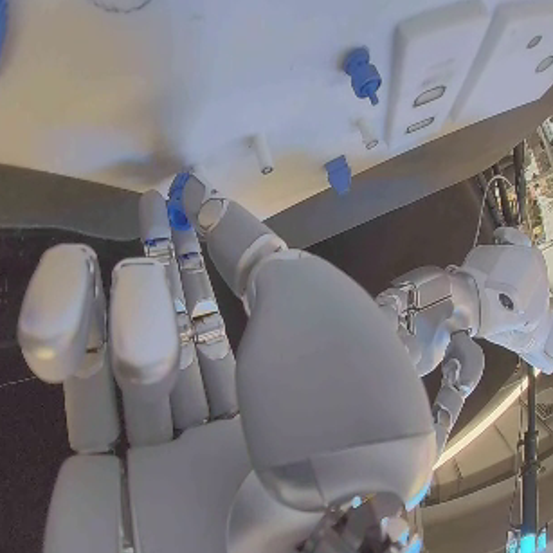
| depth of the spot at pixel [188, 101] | 9.0 cm |
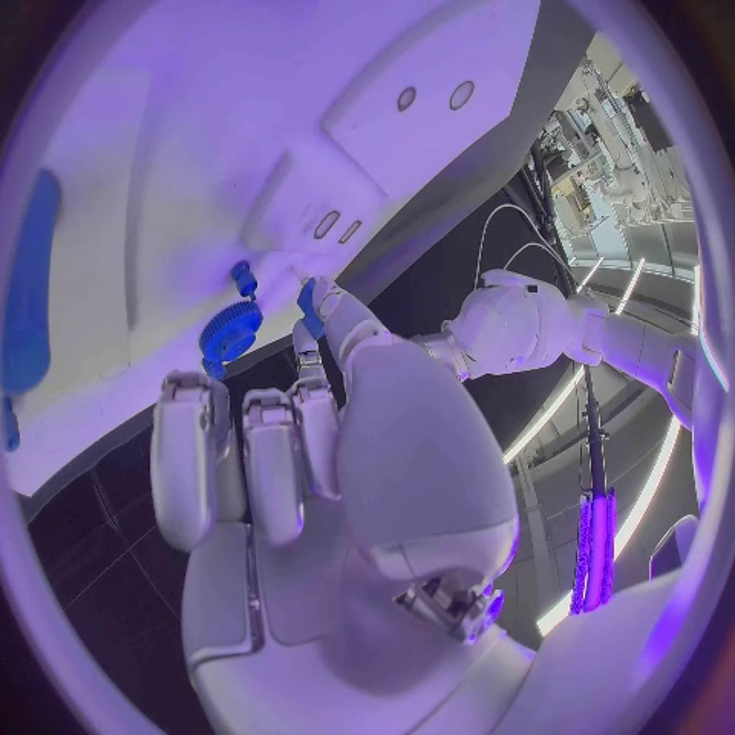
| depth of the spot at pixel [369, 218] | 17.0 cm |
